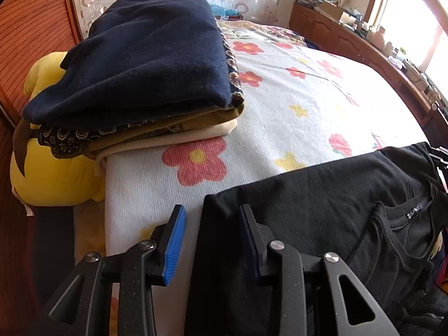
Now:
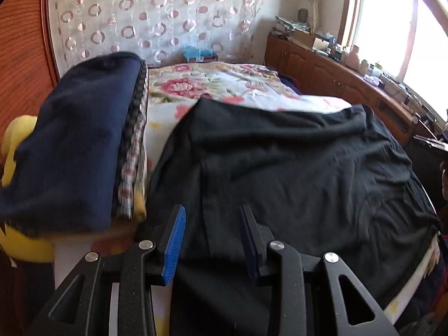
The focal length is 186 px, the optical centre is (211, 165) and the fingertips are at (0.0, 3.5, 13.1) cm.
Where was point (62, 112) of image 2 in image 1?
[143, 13]
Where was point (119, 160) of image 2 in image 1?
[225, 52]
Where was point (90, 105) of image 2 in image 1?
[183, 5]
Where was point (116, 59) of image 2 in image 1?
out of view
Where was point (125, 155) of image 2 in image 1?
[228, 53]
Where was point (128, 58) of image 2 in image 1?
out of view
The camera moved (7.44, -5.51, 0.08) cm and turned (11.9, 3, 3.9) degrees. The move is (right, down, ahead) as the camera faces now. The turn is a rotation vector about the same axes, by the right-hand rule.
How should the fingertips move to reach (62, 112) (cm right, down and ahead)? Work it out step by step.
Same point in image 1: (143, 13)
Lens distortion: too large to triangulate
Depth by eye ~ 14.1 cm
Right of the camera ~ -15.6 cm
Down from the camera ~ -5.5 cm
From the fingertips = (right, down, depth) - fingertips = (-15.6, -5.5, 14.1) - (0.0, 3.5, 13.1) = (-15.6, -9.0, 1.0) cm
If I closed now, would that point be between the fingertips? no
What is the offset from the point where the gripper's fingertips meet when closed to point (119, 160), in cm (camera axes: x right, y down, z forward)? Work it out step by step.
Same point in image 1: (225, 52)
Lens distortion: too large to triangulate
Depth by eye ~ 14.4 cm
Right of the camera ~ -7.8 cm
Down from the camera ~ -0.4 cm
From the fingertips = (right, down, depth) - fingertips = (-7.8, -0.4, 14.4) - (0.0, 3.5, 13.1) = (-7.8, -3.9, 1.3) cm
If I closed now, would that point be between the fingertips? no
